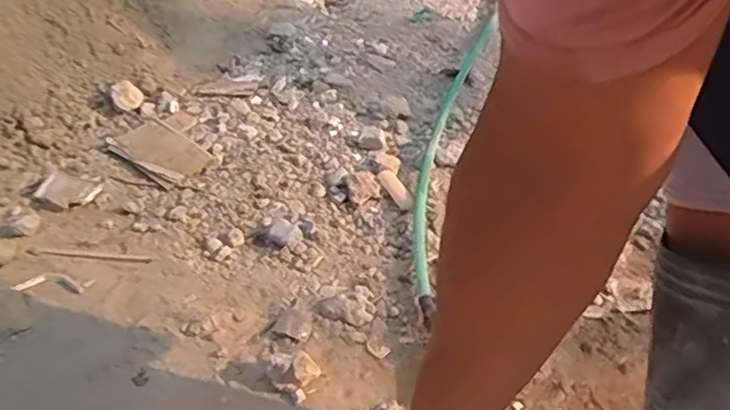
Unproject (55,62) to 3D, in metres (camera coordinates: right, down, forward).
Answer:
(-0.605, -0.279, 1.268)

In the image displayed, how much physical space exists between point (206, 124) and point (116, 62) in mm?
257

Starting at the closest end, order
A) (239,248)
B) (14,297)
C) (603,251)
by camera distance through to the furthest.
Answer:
(603,251) → (14,297) → (239,248)

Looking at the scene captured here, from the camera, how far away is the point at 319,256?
956 millimetres

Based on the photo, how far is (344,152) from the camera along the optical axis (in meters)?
1.144

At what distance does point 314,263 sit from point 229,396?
0.254m

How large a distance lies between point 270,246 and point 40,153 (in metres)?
0.503

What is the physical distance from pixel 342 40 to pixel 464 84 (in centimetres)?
33.5

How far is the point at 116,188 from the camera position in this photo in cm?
107.2

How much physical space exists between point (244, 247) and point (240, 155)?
223 millimetres

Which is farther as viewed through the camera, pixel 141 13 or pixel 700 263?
pixel 141 13

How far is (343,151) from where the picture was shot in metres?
1.146

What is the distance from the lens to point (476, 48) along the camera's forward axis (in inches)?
53.78

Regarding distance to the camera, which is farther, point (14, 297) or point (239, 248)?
point (239, 248)

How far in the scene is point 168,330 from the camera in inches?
33.01

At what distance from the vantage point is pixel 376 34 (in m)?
1.491

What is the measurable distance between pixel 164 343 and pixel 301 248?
244mm

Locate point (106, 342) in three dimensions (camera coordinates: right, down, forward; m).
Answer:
(-0.327, 0.174, 0.820)

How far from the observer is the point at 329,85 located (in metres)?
1.304

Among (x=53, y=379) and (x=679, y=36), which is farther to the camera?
(x=53, y=379)

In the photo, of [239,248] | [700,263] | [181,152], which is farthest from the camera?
[181,152]

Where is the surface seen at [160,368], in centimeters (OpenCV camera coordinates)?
(-24.9, 19.9, 79.1)

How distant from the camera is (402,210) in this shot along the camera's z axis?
1.033 meters
